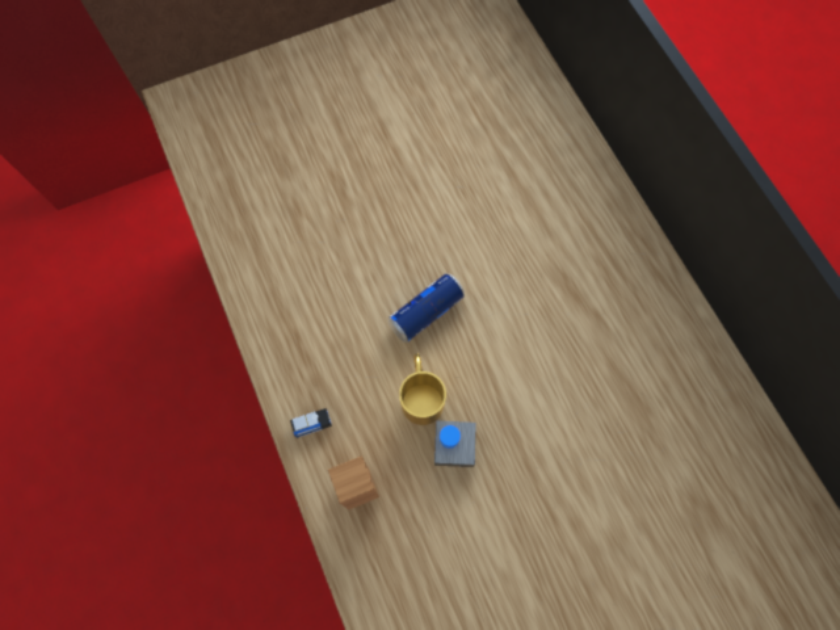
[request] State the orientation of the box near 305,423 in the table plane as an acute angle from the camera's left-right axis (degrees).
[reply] 19
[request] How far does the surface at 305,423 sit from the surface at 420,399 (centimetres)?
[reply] 19
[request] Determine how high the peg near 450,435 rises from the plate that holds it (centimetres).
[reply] 3
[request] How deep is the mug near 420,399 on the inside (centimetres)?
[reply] 7
